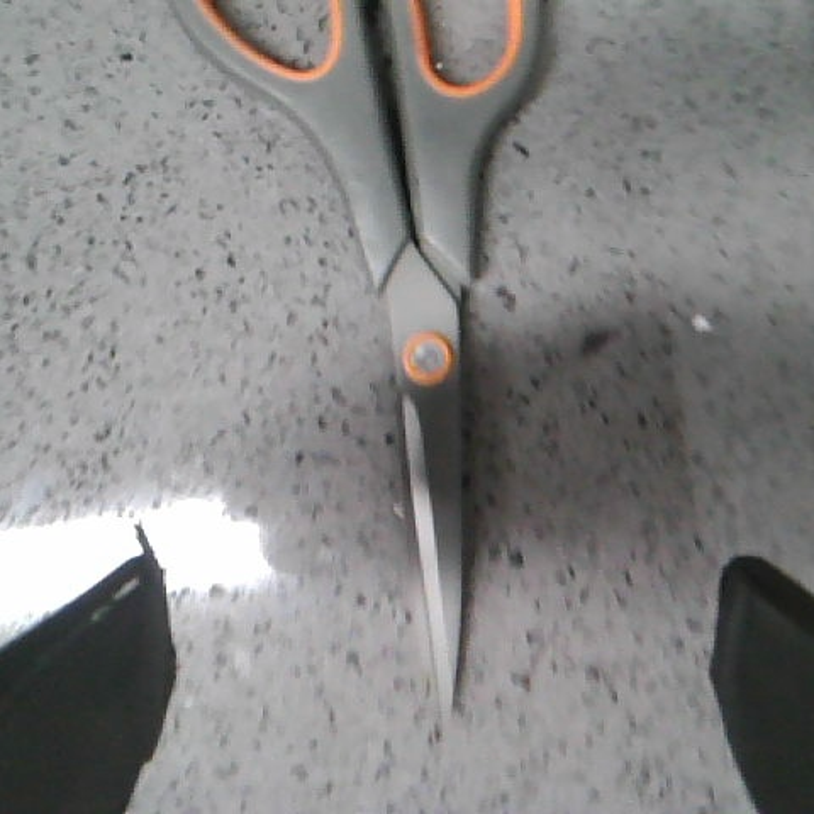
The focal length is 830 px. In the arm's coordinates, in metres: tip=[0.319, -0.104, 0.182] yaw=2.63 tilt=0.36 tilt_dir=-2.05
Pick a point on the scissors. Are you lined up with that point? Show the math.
Scissors: at (416, 190)
Where the gripper would land: (459, 530)
Error right in the picture: about -0.008 m
Error up in the picture: about 0.075 m
Picture right, in the arm's axes = (cos(yaw), sin(yaw)) = (cos(2.63), sin(2.63)) = (-0.872, 0.490)
Picture up, in the arm's axes = (-sin(yaw), cos(yaw)) = (-0.490, -0.872)
Move = error right * picture right + error up * picture up = -0.008 * (-0.872, 0.490) + 0.075 * (-0.490, -0.872) = (-0.030, -0.069) m
Target = tip + move = (0.319, -0.104) + (-0.030, -0.069) = (0.289, -0.173) m
Distance to move = sqrt((-0.030)^2 + (-0.069)^2) = 0.075 m
Lined up (within 0.02 m)? 0.075 >= 0.02, so no
